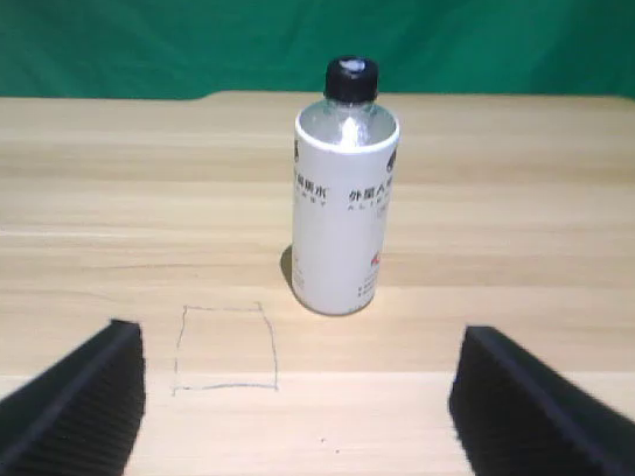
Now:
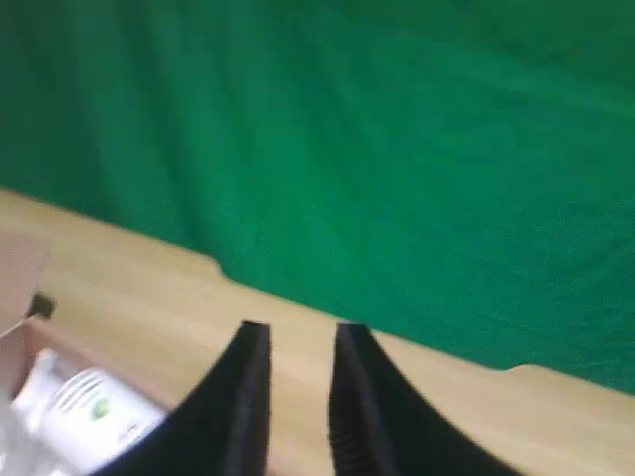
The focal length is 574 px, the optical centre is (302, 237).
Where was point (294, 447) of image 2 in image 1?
out of view
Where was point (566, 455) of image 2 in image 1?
[234, 138]
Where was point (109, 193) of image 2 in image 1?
out of view
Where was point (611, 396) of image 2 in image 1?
[277, 98]
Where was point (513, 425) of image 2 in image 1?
[192, 131]
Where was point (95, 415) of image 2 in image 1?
out of view
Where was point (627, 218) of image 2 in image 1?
out of view
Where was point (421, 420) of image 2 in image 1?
on the gripper
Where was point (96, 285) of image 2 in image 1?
out of view
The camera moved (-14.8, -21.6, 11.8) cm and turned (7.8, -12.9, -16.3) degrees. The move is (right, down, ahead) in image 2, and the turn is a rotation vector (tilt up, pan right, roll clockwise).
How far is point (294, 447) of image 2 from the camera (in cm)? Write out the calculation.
In image 1: out of view, so can't triangulate
Depth by eye ≈ 49.6 cm
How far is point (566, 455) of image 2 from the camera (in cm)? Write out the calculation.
In image 1: (234, 138)
Lens distortion: small
Corrected for the turn = (234, 138) rotated by (-7.8, 12.9, 16.3) degrees = (382, 220)
Shift in y = 220 − 455 = -235 px
Pixels from centre = 220 − 237 = -17 px
Depth = (focal length × move down − pixels from centre × move ahead) / shift = (574 × (-21.6) − (-17) × 11.8) / (-235) = (-12398.4 − (-200.6)) / (-235) = -12197.8 / (-235) = 51.9 cm
